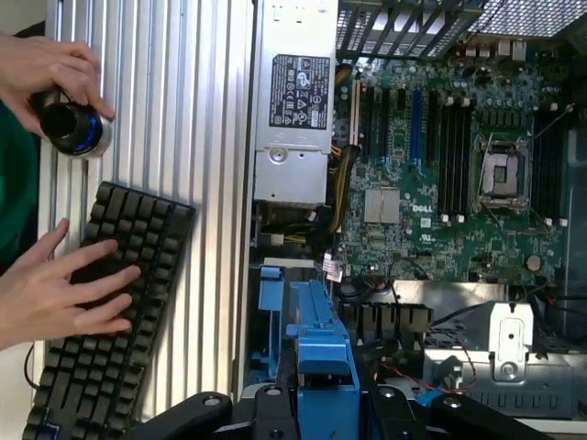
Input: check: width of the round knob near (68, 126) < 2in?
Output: no
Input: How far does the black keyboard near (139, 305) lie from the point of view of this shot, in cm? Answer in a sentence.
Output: Measured from the camera, the black keyboard near (139, 305) is 44.7cm away.
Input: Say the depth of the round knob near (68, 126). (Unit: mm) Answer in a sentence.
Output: The distance from the camera to the round knob near (68, 126) is 426mm.
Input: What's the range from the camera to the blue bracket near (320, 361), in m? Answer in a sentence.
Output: In camera coordinates, the blue bracket near (320, 361) has a depth of 0.123m.
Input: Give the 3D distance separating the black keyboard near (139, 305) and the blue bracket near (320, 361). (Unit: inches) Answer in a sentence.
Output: The 3D distance between the black keyboard near (139, 305) and the blue bracket near (320, 361) comes to 15.1in.
